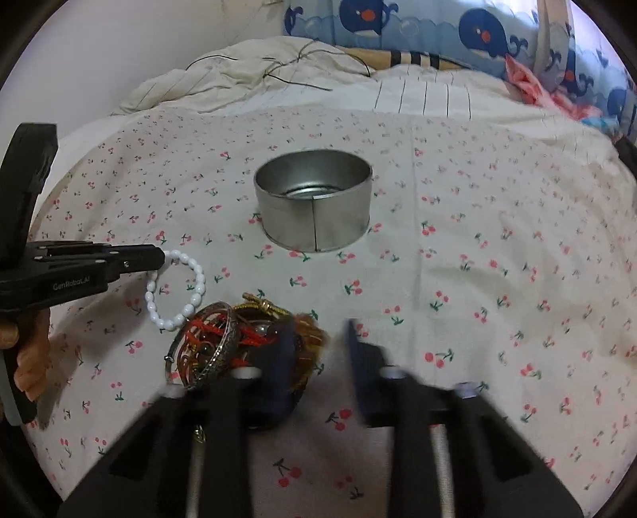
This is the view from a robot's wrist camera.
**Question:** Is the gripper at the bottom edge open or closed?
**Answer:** The gripper at the bottom edge is open.

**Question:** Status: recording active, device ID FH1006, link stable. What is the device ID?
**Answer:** The device ID is FH1006.

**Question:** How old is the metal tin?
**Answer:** Can't tell from a photo.

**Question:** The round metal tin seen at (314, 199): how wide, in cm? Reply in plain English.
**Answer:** For the round metal tin seen at (314, 199), the width is 8.7 centimeters.

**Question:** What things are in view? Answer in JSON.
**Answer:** ["round metal tin", "white beaded bracelet", "pile of bangles and bracelets", "cherry-print cloth", "whale-print curtain", "pink cloth-like item", "dark cord", "black gripper jaws", "second black gripper", "hand"]

